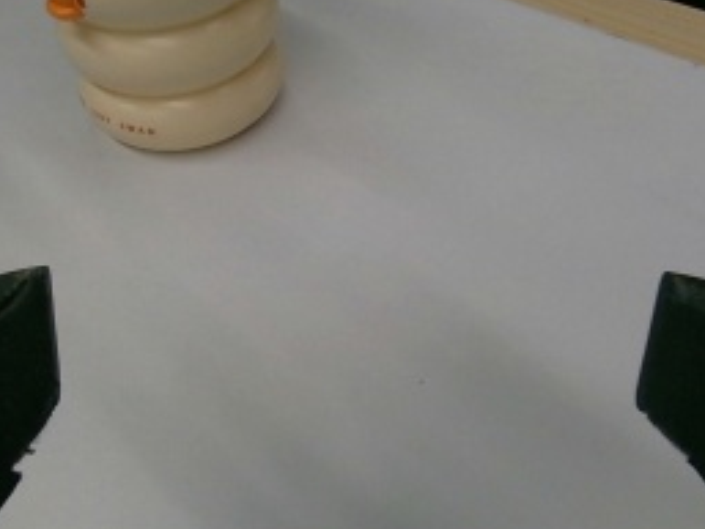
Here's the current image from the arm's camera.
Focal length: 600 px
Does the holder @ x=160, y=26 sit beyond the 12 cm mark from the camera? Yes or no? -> Yes.
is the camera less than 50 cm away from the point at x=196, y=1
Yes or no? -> Yes.
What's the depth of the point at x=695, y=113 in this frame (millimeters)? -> Around 302 mm.
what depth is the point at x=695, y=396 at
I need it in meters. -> Around 0.083 m.
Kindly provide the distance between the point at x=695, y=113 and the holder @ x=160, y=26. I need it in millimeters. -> Around 252 mm.
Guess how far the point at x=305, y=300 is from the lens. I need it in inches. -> Around 9.1 in.
